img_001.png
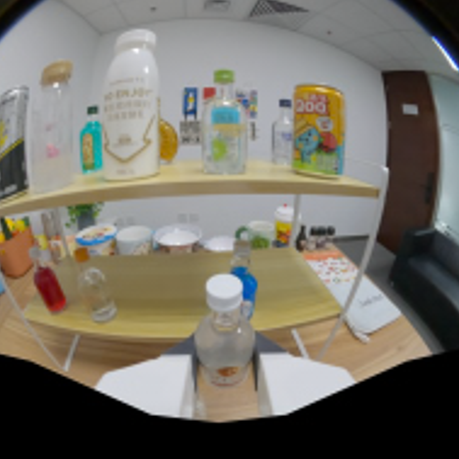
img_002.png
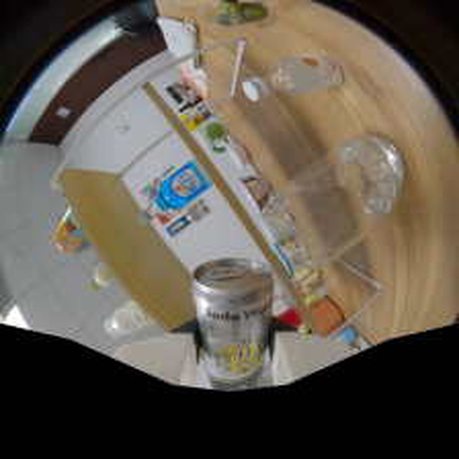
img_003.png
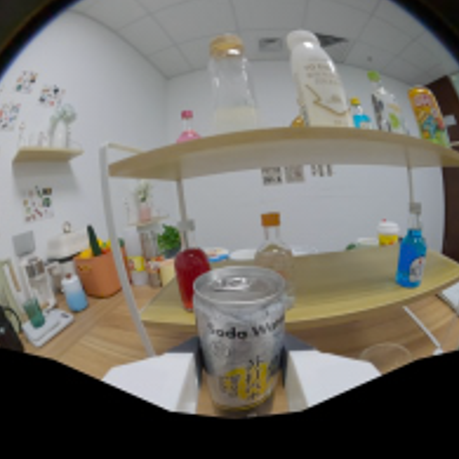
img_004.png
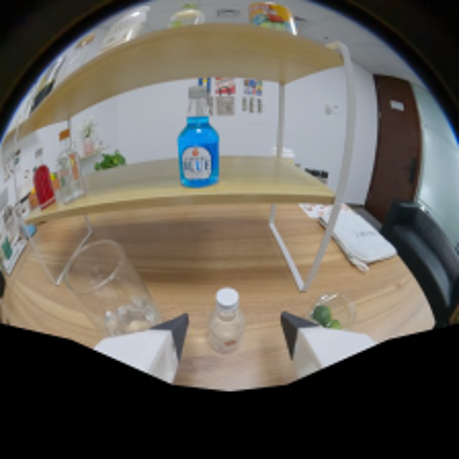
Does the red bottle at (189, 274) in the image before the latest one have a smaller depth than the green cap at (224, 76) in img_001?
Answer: no
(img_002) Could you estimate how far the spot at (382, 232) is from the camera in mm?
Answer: 181
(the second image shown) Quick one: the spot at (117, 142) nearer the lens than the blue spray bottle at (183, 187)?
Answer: no
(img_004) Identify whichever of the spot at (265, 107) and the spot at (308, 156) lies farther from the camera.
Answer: spot at (308, 156)
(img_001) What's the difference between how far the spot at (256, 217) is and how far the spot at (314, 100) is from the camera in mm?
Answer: 2054
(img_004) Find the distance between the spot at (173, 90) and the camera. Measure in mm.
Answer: 1370
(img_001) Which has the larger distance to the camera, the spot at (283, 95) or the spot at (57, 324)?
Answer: spot at (283, 95)
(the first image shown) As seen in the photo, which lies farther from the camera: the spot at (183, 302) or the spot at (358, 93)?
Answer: spot at (358, 93)
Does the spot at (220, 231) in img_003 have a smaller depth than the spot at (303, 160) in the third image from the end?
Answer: no
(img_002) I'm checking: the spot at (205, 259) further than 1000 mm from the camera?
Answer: yes
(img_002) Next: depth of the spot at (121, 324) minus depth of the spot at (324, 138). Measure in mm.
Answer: 30
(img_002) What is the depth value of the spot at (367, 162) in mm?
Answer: 86
